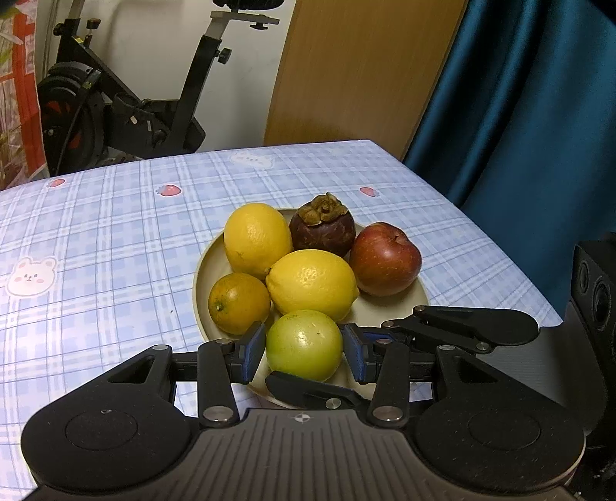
Input: If I'm looking through this camera, how far away is the red apple at (385, 258)? Report lengths in cm. Format: JSON
Output: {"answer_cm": 21.7}
Input: Distance of the blue checked tablecloth at (96, 239) from the lens? Report lengths in cm. Format: JSON
Output: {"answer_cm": 23.0}
Input: If I drew a straight line from the mangosteen at (323, 227) to the beige plate at (198, 293), how long would it be? Report lengths in cm. Format: JSON
Output: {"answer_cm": 11.1}
Input: please estimate depth for the mangosteen at (323, 227)
Report lengths in cm. Format: JSON
Output: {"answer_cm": 23.4}
